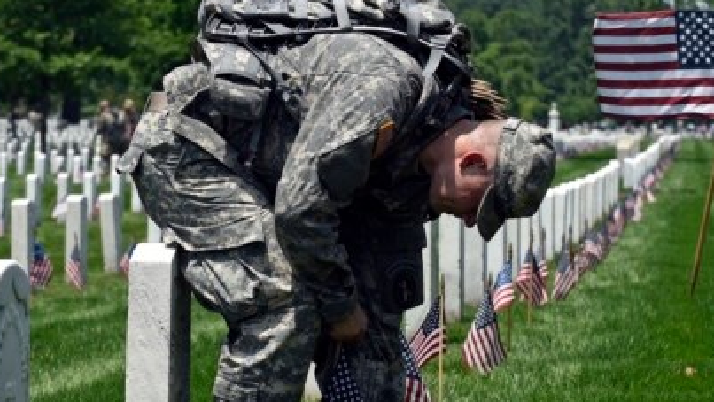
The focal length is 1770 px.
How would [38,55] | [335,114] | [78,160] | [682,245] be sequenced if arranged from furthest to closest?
[38,55] > [78,160] > [682,245] > [335,114]

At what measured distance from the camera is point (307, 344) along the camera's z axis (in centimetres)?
580

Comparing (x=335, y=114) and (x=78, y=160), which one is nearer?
(x=335, y=114)

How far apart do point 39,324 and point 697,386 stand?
569 cm

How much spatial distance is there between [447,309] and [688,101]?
18.2 feet

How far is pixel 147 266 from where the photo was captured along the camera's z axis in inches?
233

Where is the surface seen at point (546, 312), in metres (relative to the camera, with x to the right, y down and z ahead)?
(1.44, 0.85, 13.39)

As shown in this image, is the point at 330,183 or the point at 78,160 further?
the point at 78,160

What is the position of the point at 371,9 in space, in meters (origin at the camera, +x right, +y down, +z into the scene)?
(0.05, -0.64, 5.91)

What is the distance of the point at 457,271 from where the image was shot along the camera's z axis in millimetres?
12981

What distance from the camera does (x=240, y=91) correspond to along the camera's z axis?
5.81 metres

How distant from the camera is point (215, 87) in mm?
5845

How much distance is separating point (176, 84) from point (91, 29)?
44.6 metres

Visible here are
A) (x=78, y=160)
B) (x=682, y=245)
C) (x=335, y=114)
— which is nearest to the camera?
(x=335, y=114)

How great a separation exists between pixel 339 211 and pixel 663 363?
15.3 feet

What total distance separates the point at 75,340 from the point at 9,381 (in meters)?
8.05

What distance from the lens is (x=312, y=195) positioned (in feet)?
17.9

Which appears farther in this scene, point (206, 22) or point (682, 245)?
point (682, 245)

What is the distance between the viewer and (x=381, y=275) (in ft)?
20.3

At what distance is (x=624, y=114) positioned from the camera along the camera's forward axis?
7445 millimetres

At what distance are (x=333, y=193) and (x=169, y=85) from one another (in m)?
0.88

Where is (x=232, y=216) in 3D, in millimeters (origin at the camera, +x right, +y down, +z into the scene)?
(-411, 53, 5870)

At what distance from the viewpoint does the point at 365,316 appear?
6036mm
